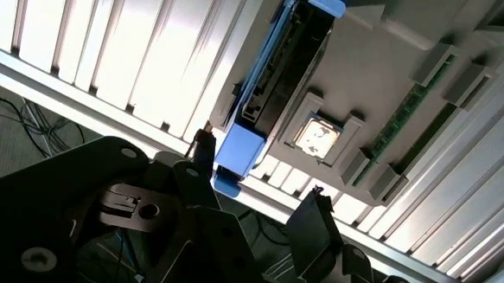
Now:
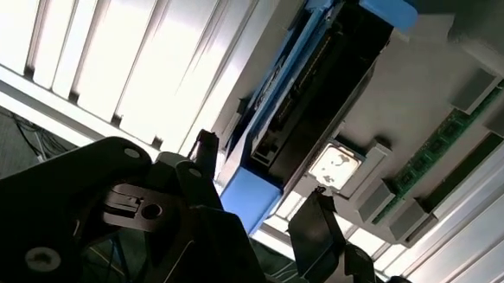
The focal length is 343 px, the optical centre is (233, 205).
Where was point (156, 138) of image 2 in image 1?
[164, 122]
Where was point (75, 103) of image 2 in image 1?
[94, 95]
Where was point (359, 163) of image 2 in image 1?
[338, 134]
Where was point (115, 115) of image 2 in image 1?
[128, 104]
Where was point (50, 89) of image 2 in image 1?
[73, 84]
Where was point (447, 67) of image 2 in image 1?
[406, 48]
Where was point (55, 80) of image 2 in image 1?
[77, 76]
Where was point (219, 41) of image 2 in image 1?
[214, 36]
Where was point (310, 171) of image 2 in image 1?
[297, 143]
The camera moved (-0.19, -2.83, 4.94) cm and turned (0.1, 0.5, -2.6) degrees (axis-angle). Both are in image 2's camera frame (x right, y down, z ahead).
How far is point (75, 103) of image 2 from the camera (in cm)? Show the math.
In image 1: (94, 95)
Lens distortion: small
With the camera's turn undone = (94, 95) rotated by (-0.1, -0.5, 2.6) degrees = (96, 89)
Disparity in x = 96 − 75 = 21 px
Pixels from centre = 96 − 233 = -137 px
Depth = (focal length × move right − pixels from centre × move ahead) ÷ disparity = (343 × (-0.19) − (-137) × 4.94) ÷ 21 = (-65.17 − (-676.78)) ÷ 21 = 611.61 ÷ 21 = 29.1 cm
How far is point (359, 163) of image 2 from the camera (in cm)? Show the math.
In image 1: (338, 134)
Lens distortion: small
With the camera's turn undone = (338, 134) rotated by (-0.1, -0.5, 2.6) degrees = (338, 140)
Disparity in y = 140 − 163 = -23 px
Pixels from centre = 140 − 205 = -65 px
Depth = (focal length × move down − pixels from centre × move ahead) ÷ disparity = (343 × (-2.83) − (-65) × 4.94) ÷ (-23) = (-970.69 − (-321.1)) ÷ (-23) = -649.59 ÷ (-23) = 28.2 cm
